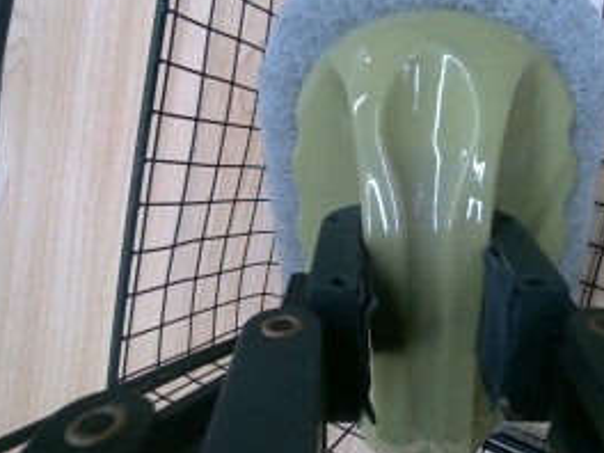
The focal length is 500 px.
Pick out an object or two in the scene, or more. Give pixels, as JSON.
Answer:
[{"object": "basket mesh", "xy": [156, 175]}]

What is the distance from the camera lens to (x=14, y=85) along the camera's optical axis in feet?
1.013

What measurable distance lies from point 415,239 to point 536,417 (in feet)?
0.115

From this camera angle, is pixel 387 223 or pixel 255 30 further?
pixel 255 30

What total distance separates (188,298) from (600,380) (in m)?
0.208

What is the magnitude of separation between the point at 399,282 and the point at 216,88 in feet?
0.544

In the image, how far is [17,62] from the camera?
1.003ft

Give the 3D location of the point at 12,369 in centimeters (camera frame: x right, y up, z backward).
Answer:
(-17.8, -8.9, -33.4)

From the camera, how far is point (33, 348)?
12.60 inches

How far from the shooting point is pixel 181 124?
0.238m

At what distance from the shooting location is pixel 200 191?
9.31 inches

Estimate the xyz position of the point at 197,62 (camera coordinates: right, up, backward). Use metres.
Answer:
(-0.046, 0.074, -0.230)

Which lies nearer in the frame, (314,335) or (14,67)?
(314,335)

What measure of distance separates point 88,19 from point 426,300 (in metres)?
0.256

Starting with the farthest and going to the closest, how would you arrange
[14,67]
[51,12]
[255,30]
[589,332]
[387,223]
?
[14,67] > [51,12] > [255,30] > [387,223] > [589,332]

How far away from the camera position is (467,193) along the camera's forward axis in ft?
0.268

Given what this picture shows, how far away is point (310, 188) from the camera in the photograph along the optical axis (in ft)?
0.369

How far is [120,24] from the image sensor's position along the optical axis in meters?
0.256
